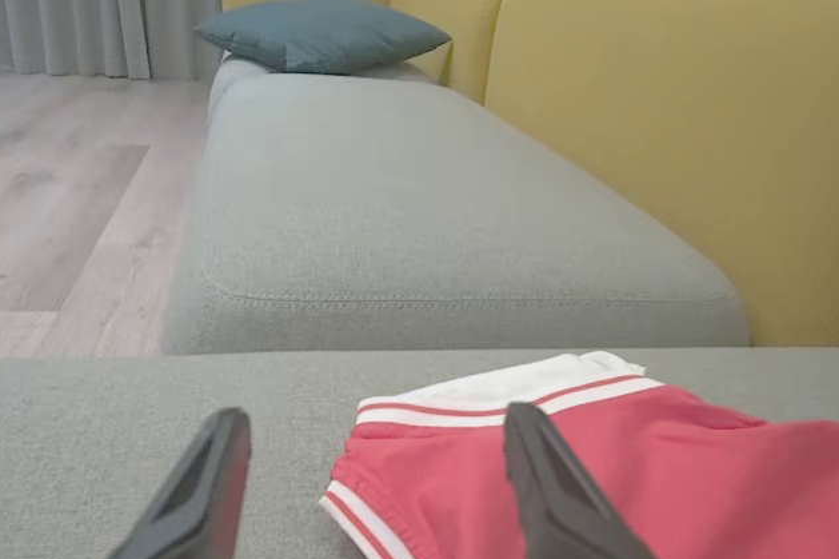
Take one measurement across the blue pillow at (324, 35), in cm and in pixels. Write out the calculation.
True size ≈ 64.7 cm
Opposite edges: (198, 35), (448, 35)
Apparent size = 448 - 198 = 250 px
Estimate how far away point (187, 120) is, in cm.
256.3
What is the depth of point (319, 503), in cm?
27.4
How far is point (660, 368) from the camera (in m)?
0.41
